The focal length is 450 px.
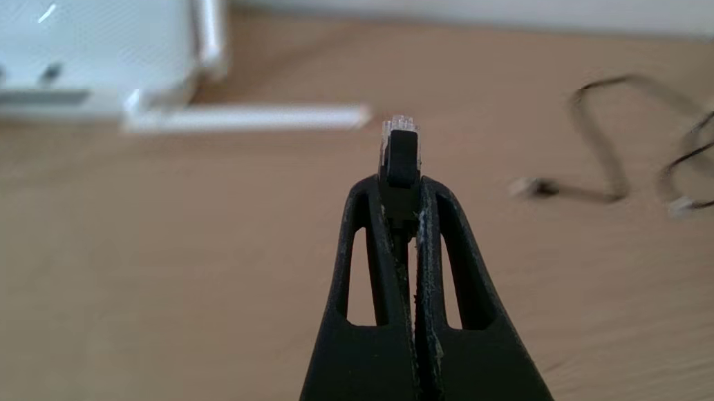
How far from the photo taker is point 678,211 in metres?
0.384

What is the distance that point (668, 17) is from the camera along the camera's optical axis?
0.500 meters

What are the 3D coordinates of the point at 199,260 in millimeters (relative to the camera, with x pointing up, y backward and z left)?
(-39, -289, 102)

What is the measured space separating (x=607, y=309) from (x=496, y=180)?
126 millimetres

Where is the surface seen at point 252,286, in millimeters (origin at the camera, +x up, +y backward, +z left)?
(-55, -287, 67)

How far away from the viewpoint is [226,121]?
32.1 cm

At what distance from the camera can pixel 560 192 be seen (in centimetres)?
37.0

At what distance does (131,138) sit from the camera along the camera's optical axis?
1.053ft

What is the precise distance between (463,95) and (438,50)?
56mm

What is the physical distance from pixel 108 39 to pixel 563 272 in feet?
1.202

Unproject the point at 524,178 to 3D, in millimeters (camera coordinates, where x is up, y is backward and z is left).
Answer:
(18, -370, -139)

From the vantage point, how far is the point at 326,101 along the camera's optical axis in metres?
0.369

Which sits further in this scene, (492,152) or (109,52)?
(492,152)

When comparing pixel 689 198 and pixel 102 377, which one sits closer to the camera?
pixel 102 377

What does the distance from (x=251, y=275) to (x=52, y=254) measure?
12.1cm

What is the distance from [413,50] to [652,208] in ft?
0.827

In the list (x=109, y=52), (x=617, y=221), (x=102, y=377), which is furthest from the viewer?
(x=617, y=221)

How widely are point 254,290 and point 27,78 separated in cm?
19.9

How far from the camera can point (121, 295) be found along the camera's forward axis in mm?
271

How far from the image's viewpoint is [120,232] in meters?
0.289

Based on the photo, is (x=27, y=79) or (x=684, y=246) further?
(x=684, y=246)

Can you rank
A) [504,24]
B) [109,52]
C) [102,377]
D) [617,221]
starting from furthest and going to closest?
[504,24]
[617,221]
[109,52]
[102,377]

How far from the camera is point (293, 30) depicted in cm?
40.1
